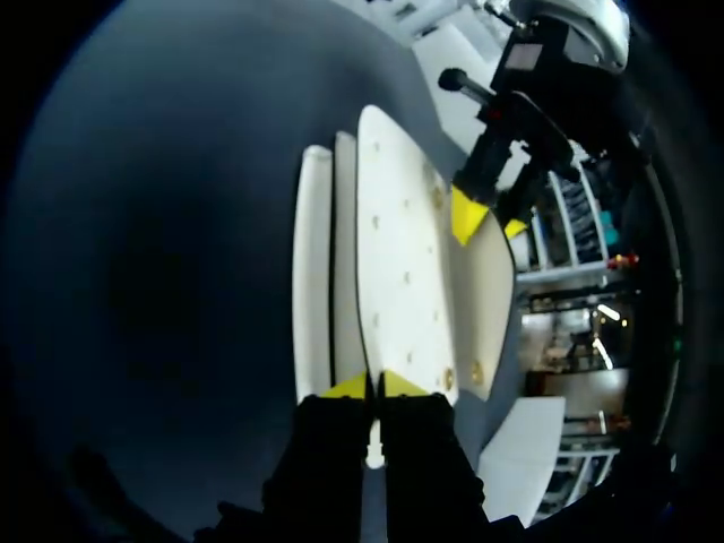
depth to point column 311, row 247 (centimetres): 14.9
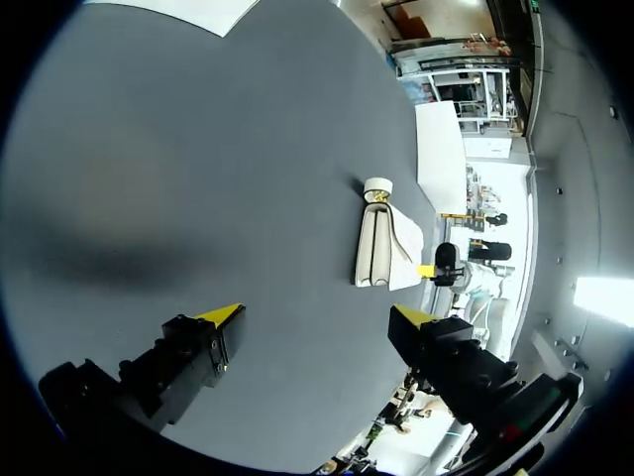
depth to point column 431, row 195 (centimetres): 61.9
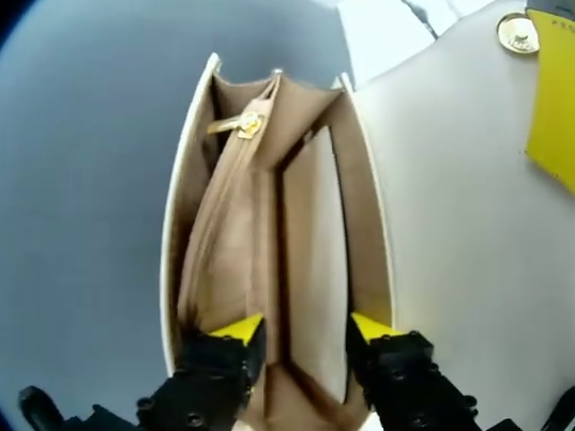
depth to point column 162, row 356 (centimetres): 14.4
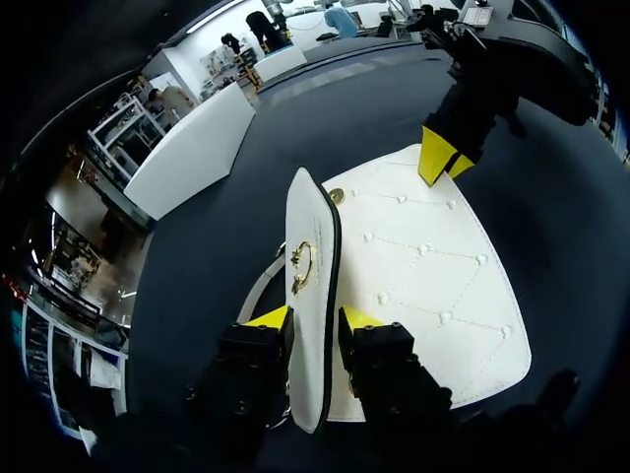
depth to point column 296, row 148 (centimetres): 36.1
